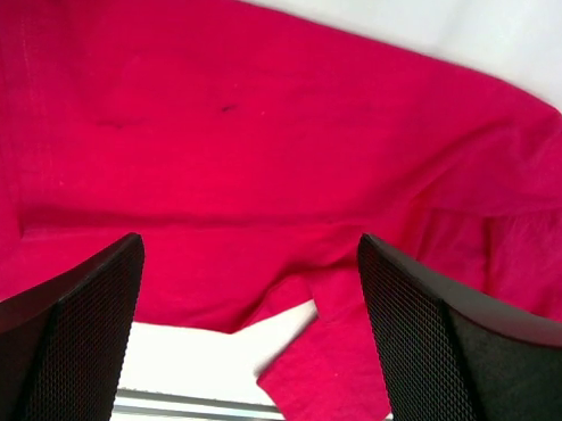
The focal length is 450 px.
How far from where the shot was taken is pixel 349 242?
1.328ft

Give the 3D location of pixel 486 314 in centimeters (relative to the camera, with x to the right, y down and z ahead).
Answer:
(3.8, 1.9, 8.5)

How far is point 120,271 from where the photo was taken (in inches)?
4.81

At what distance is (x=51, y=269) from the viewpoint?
0.332m

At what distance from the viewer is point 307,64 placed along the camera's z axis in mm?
322

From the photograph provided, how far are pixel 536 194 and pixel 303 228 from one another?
0.788ft

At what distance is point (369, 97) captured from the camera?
0.349 metres

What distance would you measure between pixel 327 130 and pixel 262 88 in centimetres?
6.4

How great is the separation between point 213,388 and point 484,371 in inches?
16.12

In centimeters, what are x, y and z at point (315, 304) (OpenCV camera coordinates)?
(3.1, 8.6, 41.7)

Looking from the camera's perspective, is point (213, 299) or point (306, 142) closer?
point (306, 142)

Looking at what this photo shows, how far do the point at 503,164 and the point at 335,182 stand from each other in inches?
6.52

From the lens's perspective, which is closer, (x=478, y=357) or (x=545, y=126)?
(x=478, y=357)

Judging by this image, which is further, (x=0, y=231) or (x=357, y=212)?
(x=357, y=212)

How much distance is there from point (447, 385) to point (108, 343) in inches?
3.16

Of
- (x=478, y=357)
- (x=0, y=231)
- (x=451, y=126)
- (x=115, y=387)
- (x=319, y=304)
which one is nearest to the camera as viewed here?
(x=478, y=357)

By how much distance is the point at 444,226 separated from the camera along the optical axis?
431mm

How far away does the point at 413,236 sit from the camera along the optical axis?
1.382 feet

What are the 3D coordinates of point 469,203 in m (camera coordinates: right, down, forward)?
(0.175, -0.007, 0.423)

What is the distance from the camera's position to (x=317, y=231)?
0.392m

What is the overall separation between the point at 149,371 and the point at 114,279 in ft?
1.071

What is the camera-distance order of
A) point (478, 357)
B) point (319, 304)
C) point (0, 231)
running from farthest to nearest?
point (319, 304) → point (0, 231) → point (478, 357)

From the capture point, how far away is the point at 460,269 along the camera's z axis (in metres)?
0.464
